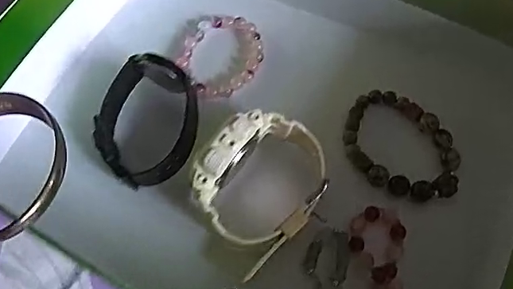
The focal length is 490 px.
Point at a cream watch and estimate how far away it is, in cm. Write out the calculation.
Pixel: (217, 165)
Opposite edges: (212, 139), (300, 230)
Span in the image = √((300 − 212)² + (230 − 139)²) = 127 px
True span ≈ 5.7 cm
Distance = focal length × true span / span in the image = 490 × 5.7 / 127 = 22.0 cm
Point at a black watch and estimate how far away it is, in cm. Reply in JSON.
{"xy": [164, 72], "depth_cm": 25.8}
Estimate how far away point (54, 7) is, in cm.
26.5
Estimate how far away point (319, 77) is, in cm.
27.7
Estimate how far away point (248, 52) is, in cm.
29.0
